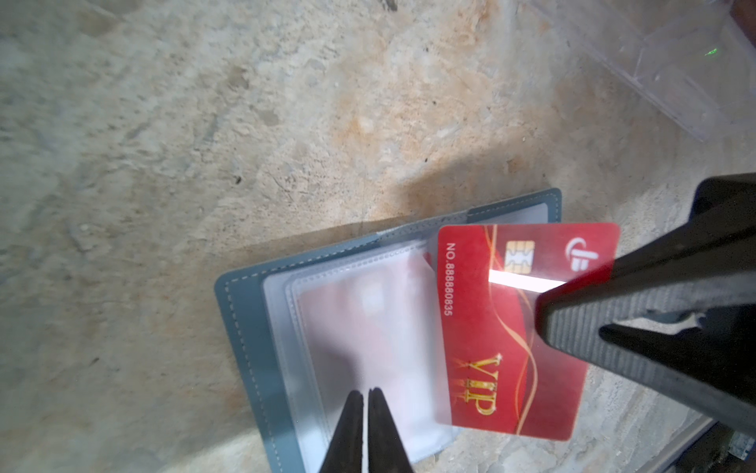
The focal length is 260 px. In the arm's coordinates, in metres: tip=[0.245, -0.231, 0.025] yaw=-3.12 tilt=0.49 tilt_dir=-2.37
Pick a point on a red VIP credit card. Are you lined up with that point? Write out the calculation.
Red VIP credit card: pixel (516, 383)
Spot straight below the gripper: (352, 387)
Offset right in the picture ≈ 0.060 m
Offset up in the picture ≈ 0.001 m
Picture right, in the arm's axes = (cos(yaw), sin(yaw)) = (cos(-3.12), sin(-3.12)) = (-1.000, -0.022)
Picture up, in the arm's axes = (-sin(yaw), cos(yaw)) = (0.022, -1.000)
Move = offset right * picture right + offset up * picture up = 0.060 * (-1.000, -0.022) + 0.001 * (0.022, -1.000) = (-0.060, -0.002) m
Target = tip + move = (0.245, -0.231) + (-0.060, -0.002) = (0.185, -0.233) m
Length of the move = sqrt((-0.060)^2 + (-0.002)^2) = 0.060 m
Lined up (within 0.02 m)? 0.060 >= 0.02, so no
